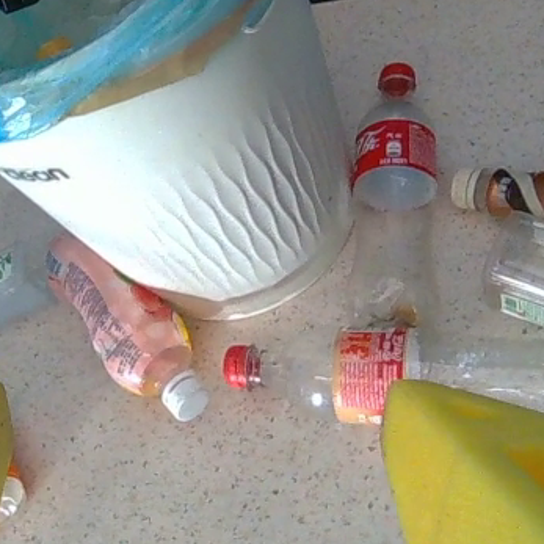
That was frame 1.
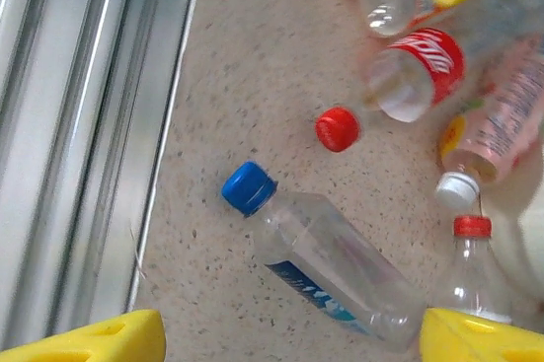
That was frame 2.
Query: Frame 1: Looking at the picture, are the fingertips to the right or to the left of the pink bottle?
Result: right
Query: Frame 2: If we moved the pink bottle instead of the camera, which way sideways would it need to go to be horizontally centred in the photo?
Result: left
